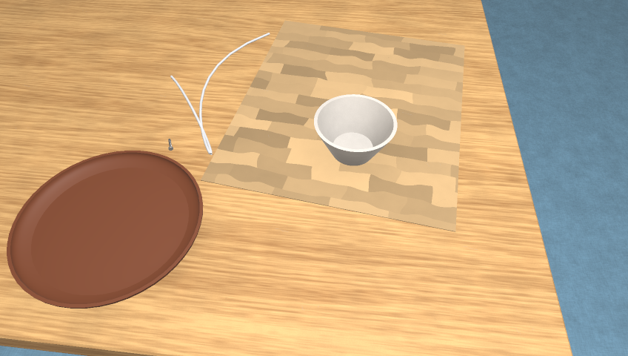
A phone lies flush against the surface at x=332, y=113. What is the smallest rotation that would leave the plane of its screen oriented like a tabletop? 65 degrees
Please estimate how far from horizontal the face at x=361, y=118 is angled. 65 degrees
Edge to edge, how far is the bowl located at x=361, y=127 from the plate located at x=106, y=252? 14.3 centimetres
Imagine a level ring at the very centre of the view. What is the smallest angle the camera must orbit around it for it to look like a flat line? 50 degrees
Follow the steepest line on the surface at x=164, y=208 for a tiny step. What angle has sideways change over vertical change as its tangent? 90 degrees
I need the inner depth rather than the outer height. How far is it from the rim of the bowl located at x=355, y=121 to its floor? 4.1 centimetres
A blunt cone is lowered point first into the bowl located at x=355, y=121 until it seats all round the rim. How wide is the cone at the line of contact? 8.7 centimetres
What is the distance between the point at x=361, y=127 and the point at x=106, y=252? 31.8 centimetres
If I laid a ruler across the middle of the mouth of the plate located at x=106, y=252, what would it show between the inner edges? 18.7 centimetres
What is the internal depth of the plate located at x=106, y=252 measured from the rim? 1.1 centimetres
